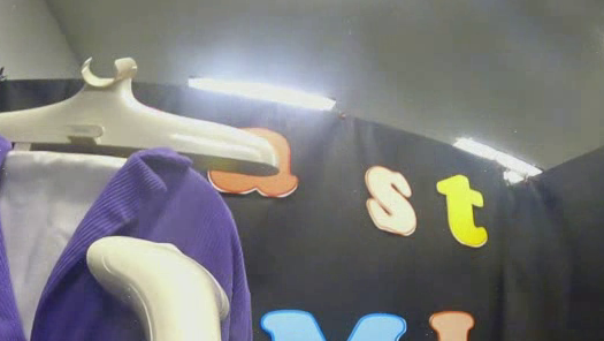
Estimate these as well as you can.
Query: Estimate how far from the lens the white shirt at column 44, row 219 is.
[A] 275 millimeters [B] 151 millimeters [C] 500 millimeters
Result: A
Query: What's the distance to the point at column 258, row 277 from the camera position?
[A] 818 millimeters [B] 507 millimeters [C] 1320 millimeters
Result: A
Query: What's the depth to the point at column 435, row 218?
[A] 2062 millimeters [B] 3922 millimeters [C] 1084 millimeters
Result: C
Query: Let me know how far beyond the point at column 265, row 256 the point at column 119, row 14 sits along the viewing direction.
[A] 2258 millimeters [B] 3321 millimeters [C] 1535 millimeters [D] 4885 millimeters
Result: C
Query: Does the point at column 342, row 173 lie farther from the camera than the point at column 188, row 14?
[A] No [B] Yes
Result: A
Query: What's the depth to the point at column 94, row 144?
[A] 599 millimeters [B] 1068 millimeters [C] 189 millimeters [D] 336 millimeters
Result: D
